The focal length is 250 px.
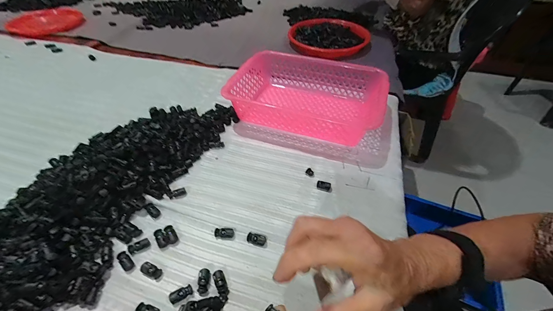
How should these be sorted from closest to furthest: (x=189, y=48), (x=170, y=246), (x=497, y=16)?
1. (x=170, y=246)
2. (x=497, y=16)
3. (x=189, y=48)

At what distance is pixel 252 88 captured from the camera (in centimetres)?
57.3

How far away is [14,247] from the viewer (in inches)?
12.49

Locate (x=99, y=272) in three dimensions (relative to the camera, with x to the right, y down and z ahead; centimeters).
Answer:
(-22.4, 14.8, 32.2)

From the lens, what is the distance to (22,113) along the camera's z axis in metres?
0.56

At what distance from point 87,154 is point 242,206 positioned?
27.5 cm

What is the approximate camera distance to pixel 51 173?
39.9 centimetres

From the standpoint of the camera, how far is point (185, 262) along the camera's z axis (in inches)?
13.43

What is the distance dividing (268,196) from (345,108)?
0.27 m

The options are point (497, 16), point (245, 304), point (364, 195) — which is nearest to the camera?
point (245, 304)

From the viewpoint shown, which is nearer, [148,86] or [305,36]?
[148,86]

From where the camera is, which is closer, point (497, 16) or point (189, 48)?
point (497, 16)

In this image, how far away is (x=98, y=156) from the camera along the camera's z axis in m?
0.41

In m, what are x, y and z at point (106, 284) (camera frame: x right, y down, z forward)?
(-0.213, 0.162, 0.318)

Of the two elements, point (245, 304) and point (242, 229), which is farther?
point (242, 229)

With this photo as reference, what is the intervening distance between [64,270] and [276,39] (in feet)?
2.47

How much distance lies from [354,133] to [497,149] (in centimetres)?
80.3

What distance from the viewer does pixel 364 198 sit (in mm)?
402

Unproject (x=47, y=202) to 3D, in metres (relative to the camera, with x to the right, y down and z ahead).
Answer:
(-0.310, 0.063, 0.345)

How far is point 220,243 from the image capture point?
360 mm

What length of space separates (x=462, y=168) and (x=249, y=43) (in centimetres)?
86.3

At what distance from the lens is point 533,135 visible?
906 millimetres

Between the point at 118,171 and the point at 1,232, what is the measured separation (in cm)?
14.8
